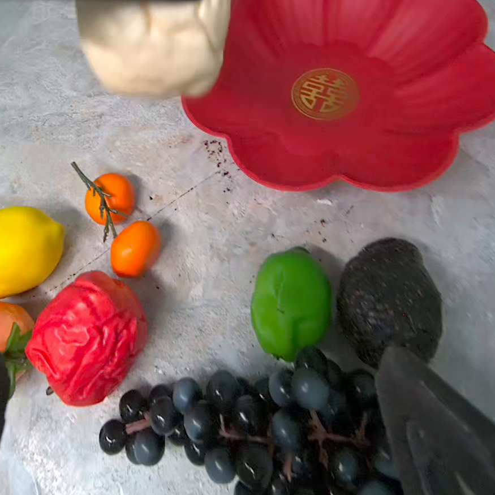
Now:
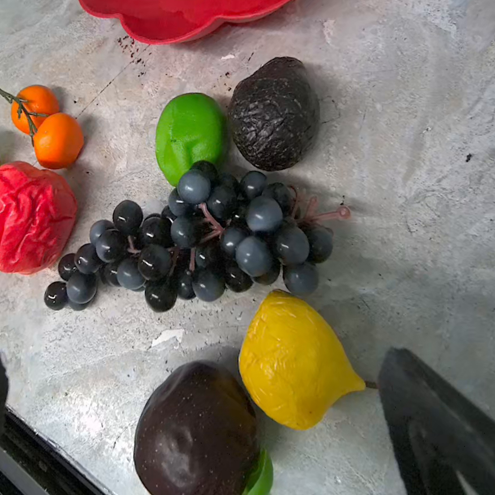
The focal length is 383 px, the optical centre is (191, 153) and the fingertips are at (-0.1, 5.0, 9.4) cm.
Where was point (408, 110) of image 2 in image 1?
out of view
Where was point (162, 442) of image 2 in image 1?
out of view
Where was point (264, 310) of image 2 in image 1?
out of view
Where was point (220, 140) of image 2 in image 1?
[326, 317]
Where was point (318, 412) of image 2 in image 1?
out of view
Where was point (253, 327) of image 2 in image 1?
out of view
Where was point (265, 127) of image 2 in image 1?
[393, 337]
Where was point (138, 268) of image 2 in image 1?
[235, 467]
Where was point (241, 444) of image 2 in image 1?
out of view
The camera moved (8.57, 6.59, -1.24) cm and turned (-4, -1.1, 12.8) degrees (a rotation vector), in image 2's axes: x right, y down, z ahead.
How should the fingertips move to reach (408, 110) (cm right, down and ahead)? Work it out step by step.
In image 1: out of view, so can't triangulate
Estimated depth ~ 25.0 cm
Right of the camera = (x - centre x) * depth / focal length = (408 - 191) * 25.0 / 383 = 14.2 cm
Down from the camera = (y - centre y) * depth / focal length = (110 - 153) * 25.0 / 383 = -2.8 cm
From the fingertips = (right, down, depth) - fingertips = (14.2, -2.8, 25.0) - (-0.1, 5.0, 9.4) = (14.3, -7.8, 15.6) cm
Between the fingers? no
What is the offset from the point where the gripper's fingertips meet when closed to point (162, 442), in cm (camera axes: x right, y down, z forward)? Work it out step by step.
In image 1: out of view, so can't triangulate
Estimated depth ~ 16.6 cm
Right of the camera ~ -1.3 cm
Down from the camera ~ 11.8 cm
From the fingertips = (right, down, depth) - fingertips = (-1.3, 11.8, 16.6) - (-0.1, 5.0, 9.4) = (-1.2, 6.8, 7.2) cm
Between the fingers? no
